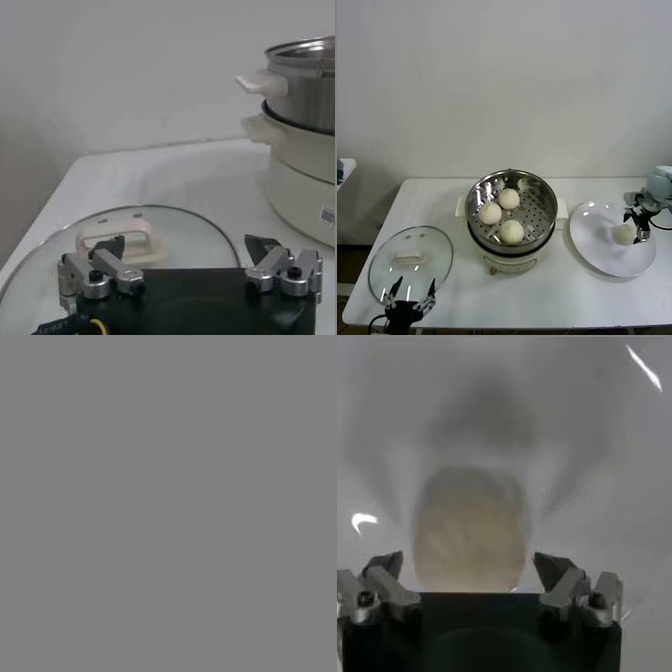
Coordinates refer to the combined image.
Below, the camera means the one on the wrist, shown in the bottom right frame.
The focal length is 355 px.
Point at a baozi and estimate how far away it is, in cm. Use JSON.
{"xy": [468, 527], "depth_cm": 26.3}
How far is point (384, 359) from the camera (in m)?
0.247
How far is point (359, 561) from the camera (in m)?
0.258
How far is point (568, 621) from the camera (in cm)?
15.0
